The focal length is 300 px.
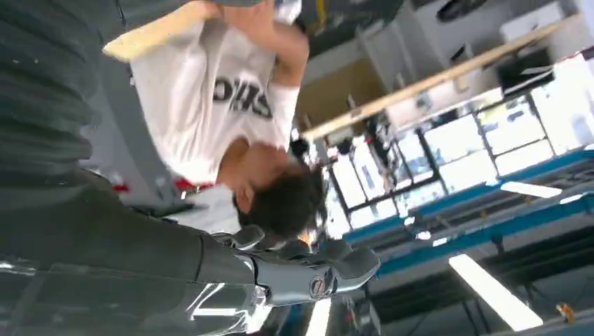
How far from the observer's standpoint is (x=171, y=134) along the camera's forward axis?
652 mm

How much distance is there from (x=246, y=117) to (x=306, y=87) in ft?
7.557

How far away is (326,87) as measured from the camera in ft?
9.710

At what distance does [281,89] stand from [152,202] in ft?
2.624

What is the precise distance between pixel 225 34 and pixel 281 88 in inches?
9.41

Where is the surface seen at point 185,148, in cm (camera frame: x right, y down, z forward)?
(-24.8, -4.9, 67.7)

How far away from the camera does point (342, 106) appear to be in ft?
9.525

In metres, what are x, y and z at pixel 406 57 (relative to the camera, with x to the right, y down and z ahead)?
(1.032, -1.066, 2.841)

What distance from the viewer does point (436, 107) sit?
2756 mm

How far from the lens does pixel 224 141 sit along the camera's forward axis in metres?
0.759

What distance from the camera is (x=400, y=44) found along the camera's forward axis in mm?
2851

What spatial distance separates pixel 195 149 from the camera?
2.271ft

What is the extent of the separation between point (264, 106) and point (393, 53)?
2409 millimetres

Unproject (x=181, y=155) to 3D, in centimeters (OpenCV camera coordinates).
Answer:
(-26.0, -3.2, 67.9)

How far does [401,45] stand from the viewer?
2.851 meters

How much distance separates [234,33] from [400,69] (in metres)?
2.470

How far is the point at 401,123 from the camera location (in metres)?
2.842
